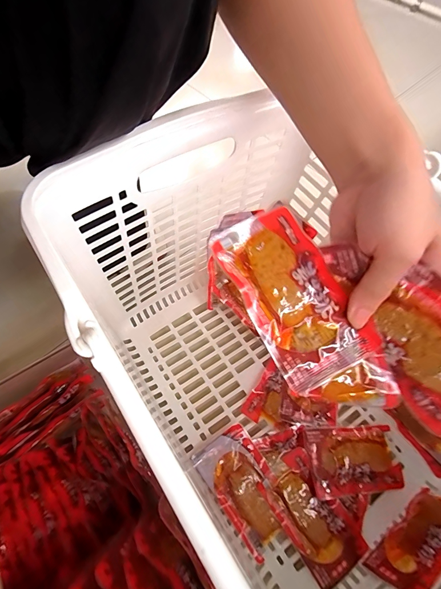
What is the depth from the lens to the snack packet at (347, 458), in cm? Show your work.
Opposite edges: (311, 465), (401, 465)
Real size across the line of sight ≈ 9.9 cm
Size in pixels = 401 − 311 = 90 px
Focal length ≈ 320 px
Depth = focal length × real size / size in pixels = 320 × 9.9 / 90 = 35.2 cm
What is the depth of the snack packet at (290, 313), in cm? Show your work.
Opposite edges: (246, 218), (338, 375)
Real size across the line of sight ≈ 12.3 cm
Size in pixels = √((338 − 246)² + (375 − 218)²) = 182 px
Depth = focal length × real size / size in pixels = 320 × 12.3 / 182 = 21.6 cm
